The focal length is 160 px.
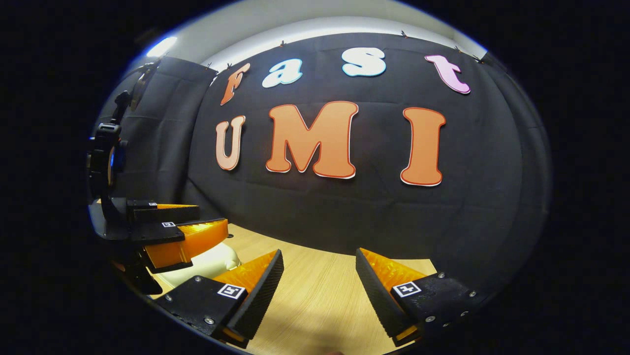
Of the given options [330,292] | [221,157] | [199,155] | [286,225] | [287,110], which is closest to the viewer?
[330,292]

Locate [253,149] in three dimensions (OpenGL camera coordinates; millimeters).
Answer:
(-280, 166, -649)

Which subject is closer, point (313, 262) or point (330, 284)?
point (330, 284)

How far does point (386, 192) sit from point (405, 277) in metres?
0.45

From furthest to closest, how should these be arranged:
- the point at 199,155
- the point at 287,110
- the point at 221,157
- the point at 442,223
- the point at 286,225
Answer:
the point at 199,155, the point at 221,157, the point at 286,225, the point at 287,110, the point at 442,223

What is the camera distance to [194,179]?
86.9cm

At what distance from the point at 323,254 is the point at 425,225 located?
1.419 feet

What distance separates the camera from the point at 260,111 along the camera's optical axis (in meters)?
0.62

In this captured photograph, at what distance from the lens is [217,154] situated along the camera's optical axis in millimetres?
751

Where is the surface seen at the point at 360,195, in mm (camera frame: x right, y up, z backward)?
(146, -49, -520)

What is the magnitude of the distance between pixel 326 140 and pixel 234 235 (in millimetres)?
672

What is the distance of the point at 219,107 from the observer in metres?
0.76

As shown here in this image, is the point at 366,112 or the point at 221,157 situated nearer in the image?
the point at 366,112

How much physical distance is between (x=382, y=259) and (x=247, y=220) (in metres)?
0.77

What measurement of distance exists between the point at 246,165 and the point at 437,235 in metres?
0.88

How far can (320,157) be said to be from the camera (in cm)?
54.2

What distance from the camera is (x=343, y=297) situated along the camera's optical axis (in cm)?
35.1

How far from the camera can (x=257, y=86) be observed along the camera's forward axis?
0.63 meters

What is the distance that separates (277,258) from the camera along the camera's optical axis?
0.13 m

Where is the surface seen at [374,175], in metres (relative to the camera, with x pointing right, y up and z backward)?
(0.187, 0.025, -0.492)

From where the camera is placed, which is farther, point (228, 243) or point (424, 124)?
point (228, 243)

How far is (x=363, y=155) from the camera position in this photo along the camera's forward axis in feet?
1.61

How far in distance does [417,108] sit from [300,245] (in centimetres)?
77.9
